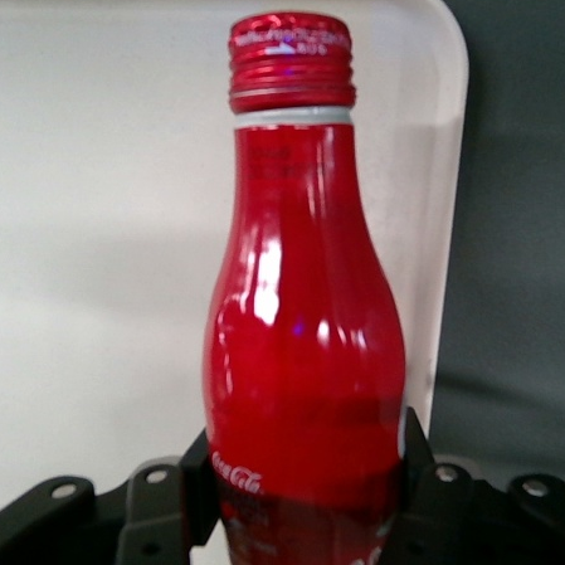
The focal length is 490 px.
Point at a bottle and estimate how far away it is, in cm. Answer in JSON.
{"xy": [305, 350], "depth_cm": 10.7}
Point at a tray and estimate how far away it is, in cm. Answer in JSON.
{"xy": [84, 149], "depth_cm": 21.0}
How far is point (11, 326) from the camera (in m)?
0.224
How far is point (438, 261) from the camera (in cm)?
18.9
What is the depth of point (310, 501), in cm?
11.4
